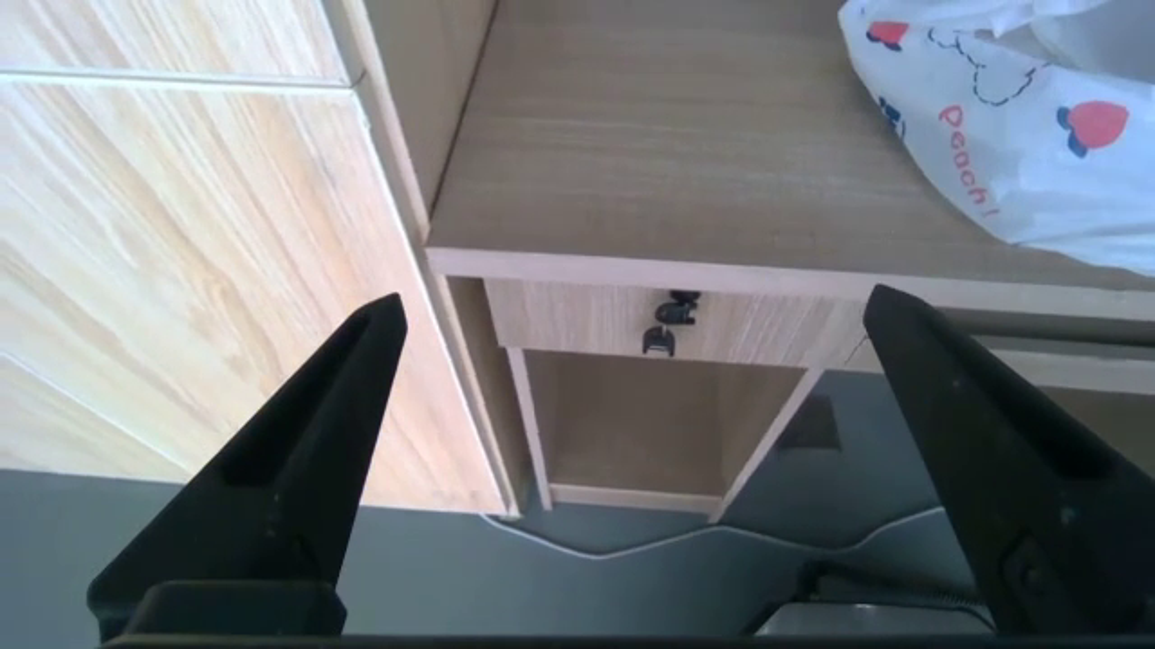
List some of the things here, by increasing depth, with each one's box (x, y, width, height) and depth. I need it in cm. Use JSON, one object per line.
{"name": "white plastic bag", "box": [839, 0, 316, 276], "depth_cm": 33.9}
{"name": "wooden cabinet", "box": [0, 0, 518, 514], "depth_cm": 37.3}
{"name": "wooden cabinet", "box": [428, 0, 727, 517], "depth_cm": 40.3}
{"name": "black drawer handle clip", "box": [642, 290, 58, 67], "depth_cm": 41.9}

